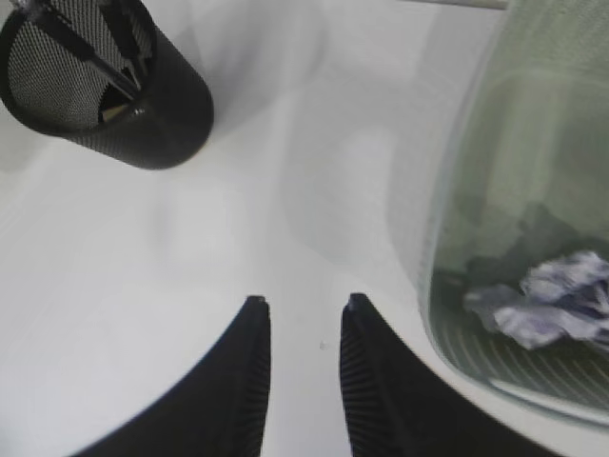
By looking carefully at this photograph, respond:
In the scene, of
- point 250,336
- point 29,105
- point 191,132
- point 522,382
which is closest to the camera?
point 250,336

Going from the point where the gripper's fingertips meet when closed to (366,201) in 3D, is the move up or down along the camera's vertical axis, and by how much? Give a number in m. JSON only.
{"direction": "up", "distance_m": 0.031}

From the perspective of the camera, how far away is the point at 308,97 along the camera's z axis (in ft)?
1.058

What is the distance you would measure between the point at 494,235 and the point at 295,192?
0.132 metres

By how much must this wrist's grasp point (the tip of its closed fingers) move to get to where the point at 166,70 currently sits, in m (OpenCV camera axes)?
(-0.077, -0.103, 0.141)

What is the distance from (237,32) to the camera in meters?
0.331

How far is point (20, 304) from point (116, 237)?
0.082 m

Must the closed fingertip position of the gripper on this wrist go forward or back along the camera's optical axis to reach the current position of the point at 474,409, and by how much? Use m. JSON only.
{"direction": "back", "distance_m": 0.050}

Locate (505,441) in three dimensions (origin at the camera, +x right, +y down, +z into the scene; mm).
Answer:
(26, 30, 62)

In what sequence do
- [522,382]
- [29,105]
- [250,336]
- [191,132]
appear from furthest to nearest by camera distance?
1. [191,132]
2. [29,105]
3. [522,382]
4. [250,336]

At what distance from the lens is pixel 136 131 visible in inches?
10.49

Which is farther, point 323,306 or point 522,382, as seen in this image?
point 323,306

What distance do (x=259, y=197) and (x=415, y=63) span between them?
14.0 centimetres

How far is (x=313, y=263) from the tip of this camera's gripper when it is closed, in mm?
193

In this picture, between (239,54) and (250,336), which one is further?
(239,54)

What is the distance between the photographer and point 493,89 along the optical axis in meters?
0.306

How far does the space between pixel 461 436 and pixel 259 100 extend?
0.947ft

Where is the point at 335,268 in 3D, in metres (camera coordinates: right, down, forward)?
(0.019, 0.039, 0.312)

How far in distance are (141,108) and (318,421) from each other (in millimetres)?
221

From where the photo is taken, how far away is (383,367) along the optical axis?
0.083 metres

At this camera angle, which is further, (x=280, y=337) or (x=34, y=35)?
(x=280, y=337)

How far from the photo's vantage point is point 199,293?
0.318 meters

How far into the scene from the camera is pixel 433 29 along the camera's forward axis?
31.8 cm

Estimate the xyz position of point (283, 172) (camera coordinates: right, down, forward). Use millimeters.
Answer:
(-16, -26, 320)

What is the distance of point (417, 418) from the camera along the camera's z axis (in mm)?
68

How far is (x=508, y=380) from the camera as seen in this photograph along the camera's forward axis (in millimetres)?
229

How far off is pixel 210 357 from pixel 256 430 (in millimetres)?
21
